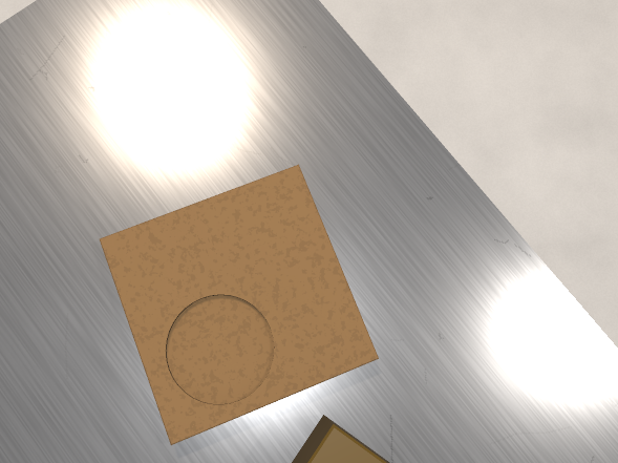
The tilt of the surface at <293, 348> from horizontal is 0 degrees.
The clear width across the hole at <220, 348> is 4.5 centimeters.
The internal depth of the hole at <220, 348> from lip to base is 0.3 centimeters.
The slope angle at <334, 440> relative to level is 1 degree.
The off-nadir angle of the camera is 11 degrees.
